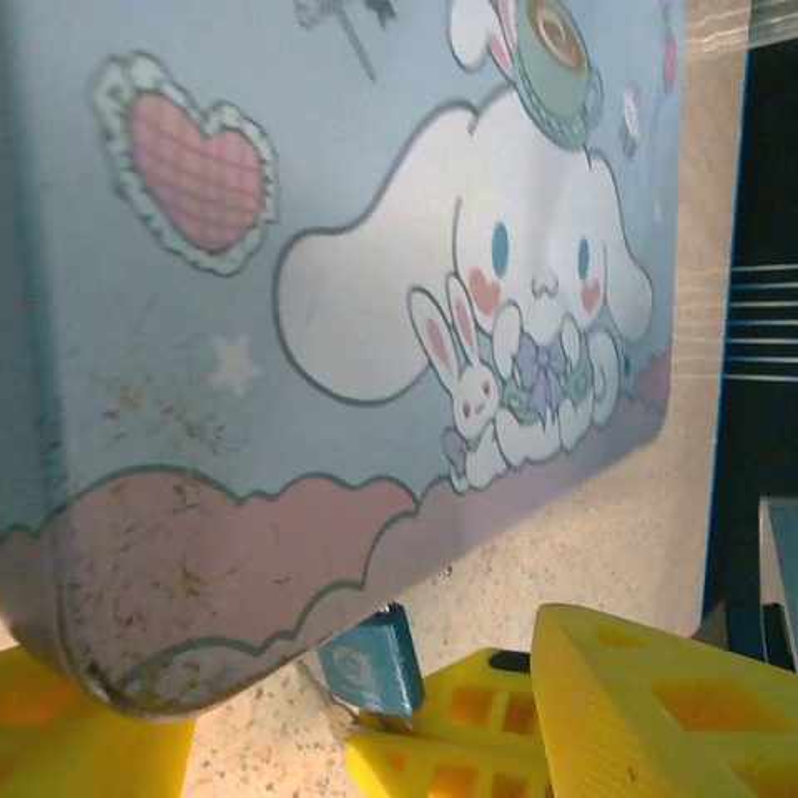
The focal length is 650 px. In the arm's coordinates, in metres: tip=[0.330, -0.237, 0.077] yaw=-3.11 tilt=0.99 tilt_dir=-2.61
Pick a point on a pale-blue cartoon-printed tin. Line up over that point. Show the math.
Pale-blue cartoon-printed tin: pixel (328, 248)
Where the gripper would land: (367, 635)
Offset right in the image: about -0.017 m
Offset up in the image: about 0.052 m
Image right, in the arm's axes = (cos(yaw), sin(yaw)) = (cos(-3.11), sin(-3.11)) = (-1.000, -0.032)
Image up, in the arm's axes = (-sin(yaw), cos(yaw)) = (0.032, -1.000)
Move = offset right * image right + offset up * image up = -0.017 * (-1.000, -0.032) + 0.052 * (0.032, -1.000) = (0.019, -0.051) m
Goal = tip + move = (0.330, -0.237) + (0.019, -0.051) = (0.349, -0.288) m
Length of the move = sqrt(0.019^2 + (-0.051)^2) = 0.054 m
Lined up before the move (within 0.02 m)? 0.054 >= 0.02, so no
